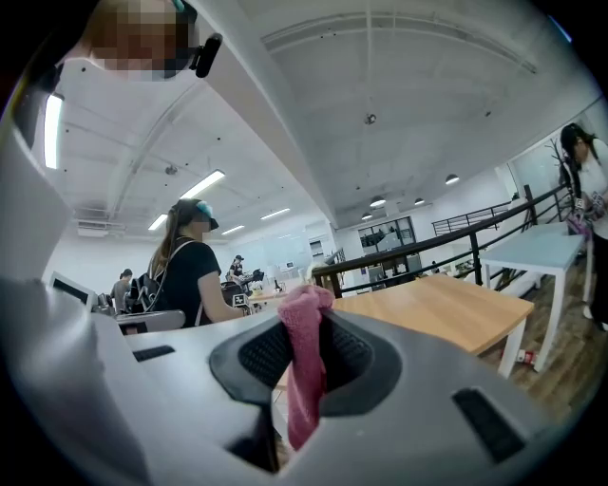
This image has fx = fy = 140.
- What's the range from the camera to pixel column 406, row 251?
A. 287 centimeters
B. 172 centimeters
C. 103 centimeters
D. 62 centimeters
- C. 103 centimeters
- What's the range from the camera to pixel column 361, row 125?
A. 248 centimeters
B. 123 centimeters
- A. 248 centimeters
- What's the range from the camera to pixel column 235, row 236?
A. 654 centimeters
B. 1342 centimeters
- A. 654 centimeters
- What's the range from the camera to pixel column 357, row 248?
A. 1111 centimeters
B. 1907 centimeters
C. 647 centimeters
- C. 647 centimeters
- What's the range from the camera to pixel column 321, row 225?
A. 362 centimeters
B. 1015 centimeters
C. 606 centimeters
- C. 606 centimeters
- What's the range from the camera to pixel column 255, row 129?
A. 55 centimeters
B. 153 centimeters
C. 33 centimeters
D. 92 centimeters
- D. 92 centimeters
